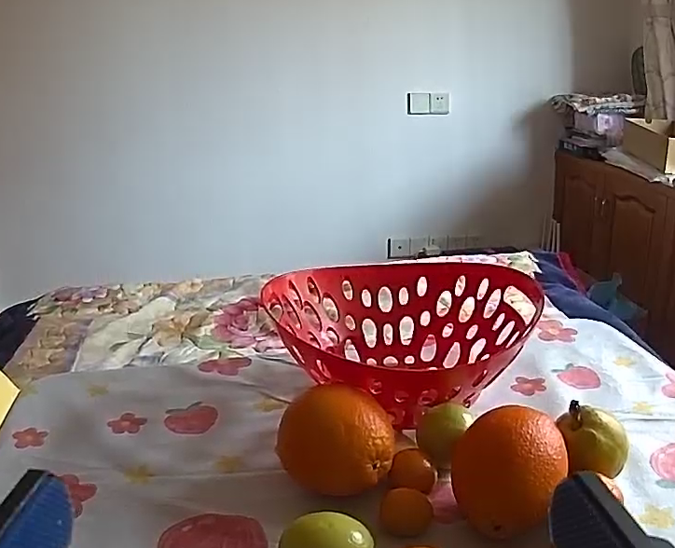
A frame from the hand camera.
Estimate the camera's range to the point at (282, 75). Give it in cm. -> 209.0 centimetres
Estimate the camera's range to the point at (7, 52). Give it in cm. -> 186.1 centimetres
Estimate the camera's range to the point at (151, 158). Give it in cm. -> 212.2 centimetres
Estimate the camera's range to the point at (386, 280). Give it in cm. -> 60.2 centimetres
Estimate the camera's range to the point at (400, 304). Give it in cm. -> 59.7 centimetres
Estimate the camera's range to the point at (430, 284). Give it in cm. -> 59.4 centimetres
